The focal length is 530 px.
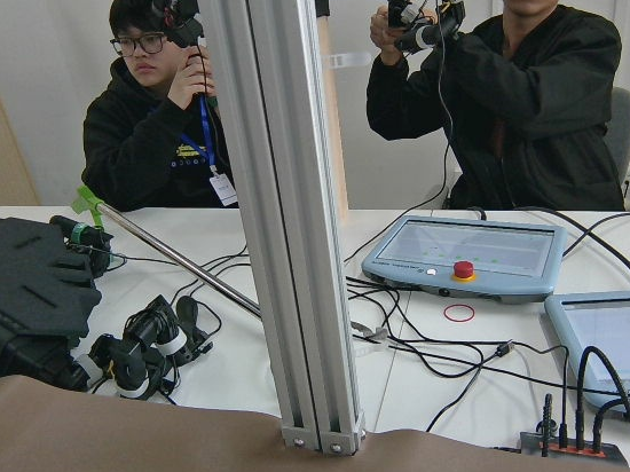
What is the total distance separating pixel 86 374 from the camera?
718 mm

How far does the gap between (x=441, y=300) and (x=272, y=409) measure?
315 mm

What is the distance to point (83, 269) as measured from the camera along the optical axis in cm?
81.9

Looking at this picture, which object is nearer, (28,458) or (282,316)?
(282,316)

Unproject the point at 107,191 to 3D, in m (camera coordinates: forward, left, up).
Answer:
(1.293, 0.501, 0.106)

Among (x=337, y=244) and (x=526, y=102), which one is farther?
(x=526, y=102)

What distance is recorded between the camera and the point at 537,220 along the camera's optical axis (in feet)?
3.254

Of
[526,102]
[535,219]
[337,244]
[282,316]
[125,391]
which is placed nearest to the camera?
[337,244]

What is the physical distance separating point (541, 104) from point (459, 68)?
0.199m

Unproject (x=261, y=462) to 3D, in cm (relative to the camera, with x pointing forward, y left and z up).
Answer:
(44.5, 4.4, -19.0)

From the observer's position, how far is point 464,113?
130.2cm

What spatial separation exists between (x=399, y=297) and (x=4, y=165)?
2081mm

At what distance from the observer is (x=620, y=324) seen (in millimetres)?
664

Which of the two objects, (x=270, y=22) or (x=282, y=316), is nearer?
(x=270, y=22)

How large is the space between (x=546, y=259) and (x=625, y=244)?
0.185m

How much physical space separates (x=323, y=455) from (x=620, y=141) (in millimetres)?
1266

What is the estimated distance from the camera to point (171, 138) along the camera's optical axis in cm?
120.0

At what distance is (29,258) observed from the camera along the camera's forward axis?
2.541ft

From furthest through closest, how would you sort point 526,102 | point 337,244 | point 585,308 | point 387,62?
point 387,62, point 526,102, point 585,308, point 337,244

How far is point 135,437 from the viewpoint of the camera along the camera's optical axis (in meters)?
0.492

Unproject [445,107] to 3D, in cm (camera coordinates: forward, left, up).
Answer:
(127.5, -31.5, 31.2)

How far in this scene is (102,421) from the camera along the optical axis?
51.7 centimetres

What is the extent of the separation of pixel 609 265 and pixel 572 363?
29.3cm
